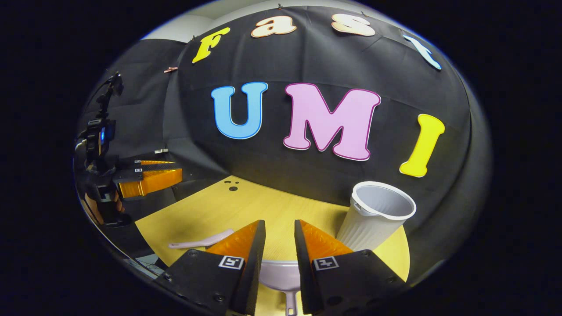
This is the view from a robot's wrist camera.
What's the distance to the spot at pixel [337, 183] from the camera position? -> Its depth is about 60 cm.
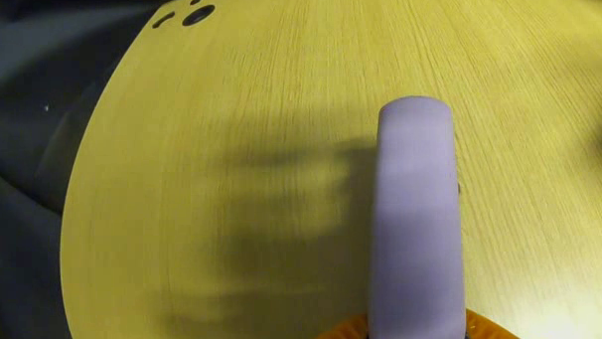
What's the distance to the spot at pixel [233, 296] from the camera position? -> Its depth is about 20 cm.
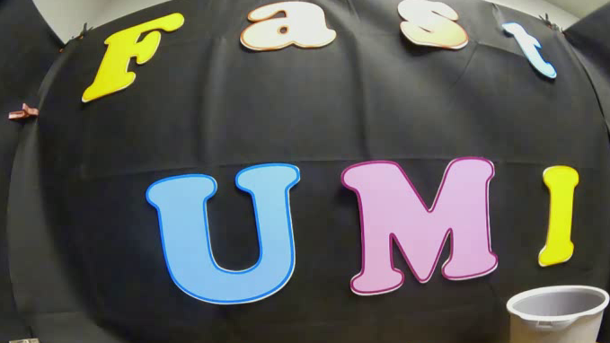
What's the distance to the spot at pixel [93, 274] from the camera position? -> Its depth is about 51 cm.
